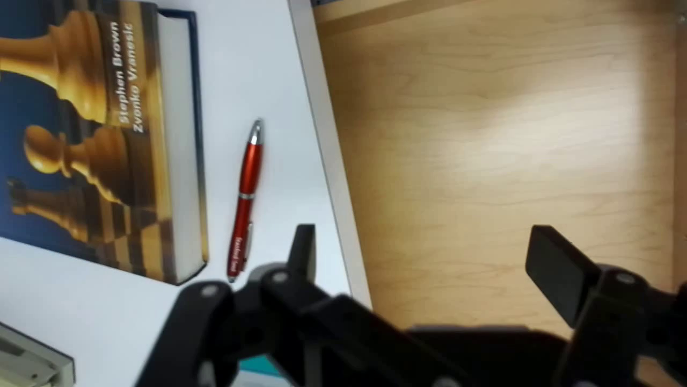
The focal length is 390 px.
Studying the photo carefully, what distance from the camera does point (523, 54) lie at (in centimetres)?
35.2

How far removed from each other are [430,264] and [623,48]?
0.27 meters

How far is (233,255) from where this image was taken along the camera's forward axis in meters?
0.31

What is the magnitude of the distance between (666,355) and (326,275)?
214mm

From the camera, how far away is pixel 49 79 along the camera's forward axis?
10.76 inches

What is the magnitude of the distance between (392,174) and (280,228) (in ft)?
0.54

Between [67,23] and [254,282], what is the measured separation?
246 mm

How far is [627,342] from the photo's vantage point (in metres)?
0.09

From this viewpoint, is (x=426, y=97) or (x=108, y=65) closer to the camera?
(x=108, y=65)

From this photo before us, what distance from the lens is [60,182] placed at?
11.86 inches

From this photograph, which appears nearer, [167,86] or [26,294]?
[167,86]

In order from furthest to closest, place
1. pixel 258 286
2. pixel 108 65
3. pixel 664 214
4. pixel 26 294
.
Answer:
pixel 26 294
pixel 664 214
pixel 108 65
pixel 258 286

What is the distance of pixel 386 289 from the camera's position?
46.6cm

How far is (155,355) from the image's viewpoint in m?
0.09

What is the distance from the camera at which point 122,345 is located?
0.41m

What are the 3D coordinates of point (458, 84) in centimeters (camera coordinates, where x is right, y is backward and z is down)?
(10.7, -37.6, -10.5)

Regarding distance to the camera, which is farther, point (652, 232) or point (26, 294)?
point (26, 294)

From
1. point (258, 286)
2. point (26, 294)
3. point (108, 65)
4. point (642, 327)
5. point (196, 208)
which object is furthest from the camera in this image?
point (26, 294)

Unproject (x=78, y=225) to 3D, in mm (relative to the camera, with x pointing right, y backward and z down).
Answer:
(-211, -310, 24)

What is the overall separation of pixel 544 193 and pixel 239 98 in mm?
295

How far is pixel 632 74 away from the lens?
0.33m

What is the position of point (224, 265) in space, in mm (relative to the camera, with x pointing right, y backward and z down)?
(-101, -328, 59)

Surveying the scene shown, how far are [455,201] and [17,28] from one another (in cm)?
38.5
